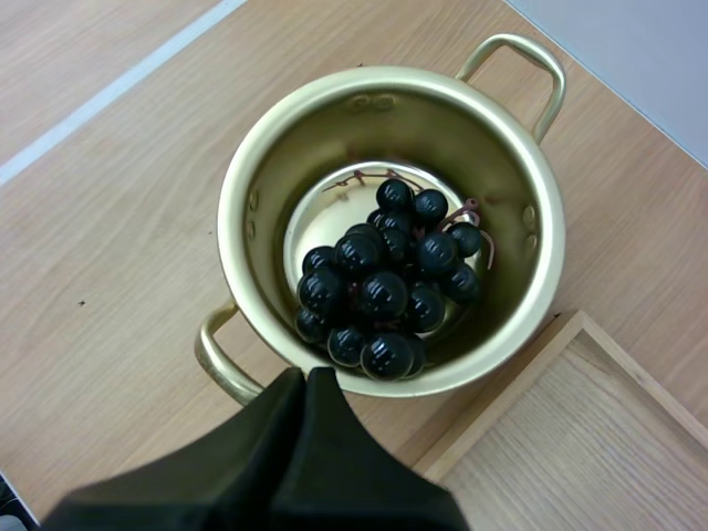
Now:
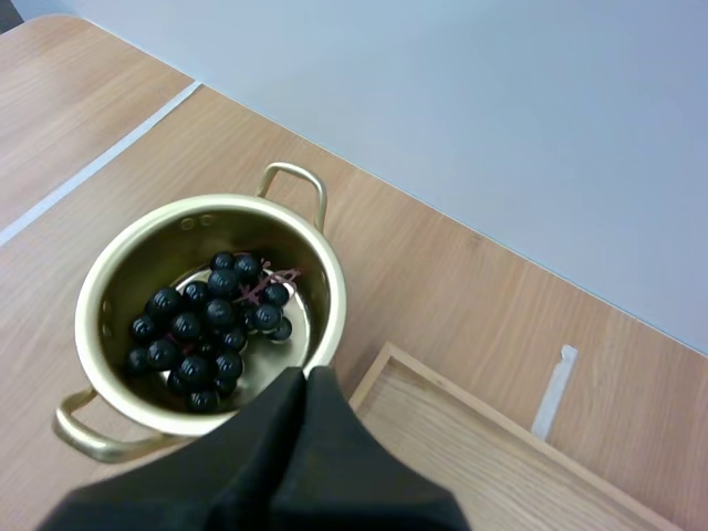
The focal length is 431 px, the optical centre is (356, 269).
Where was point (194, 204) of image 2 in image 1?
[375, 76]
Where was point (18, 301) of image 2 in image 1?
[144, 162]
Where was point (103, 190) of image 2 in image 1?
[243, 36]
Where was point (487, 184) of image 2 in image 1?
out of view
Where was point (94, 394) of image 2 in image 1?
[236, 310]
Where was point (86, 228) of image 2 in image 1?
[221, 83]
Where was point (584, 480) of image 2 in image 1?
out of view
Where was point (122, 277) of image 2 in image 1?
[272, 161]
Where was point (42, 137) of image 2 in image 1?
out of view
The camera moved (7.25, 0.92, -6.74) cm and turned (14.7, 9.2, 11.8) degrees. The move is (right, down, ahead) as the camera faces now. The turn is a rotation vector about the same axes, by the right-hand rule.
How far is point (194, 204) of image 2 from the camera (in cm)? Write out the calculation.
Same point in image 1: (375, 76)
Lens distortion: small
Corrected for the turn = (375, 76) rotated by (-14.7, -9.2, -11.8) degrees = (280, 203)
Parallax in x = 280 - 194 = 86 px
Pixels from centre = 280 - 356 = -76 px
Depth = (focal length * move right - pixels from centre * move ahead) / parallax = (431 * 7.25 - (-76) * (-6.74)) / 86 = (3124.75 - 512.24) / 86 = 2612.51 / 86 = 30.4 cm
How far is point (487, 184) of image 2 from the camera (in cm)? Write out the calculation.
Same point in image 1: out of view, so can't triangulate
Depth ≈ 34.7 cm
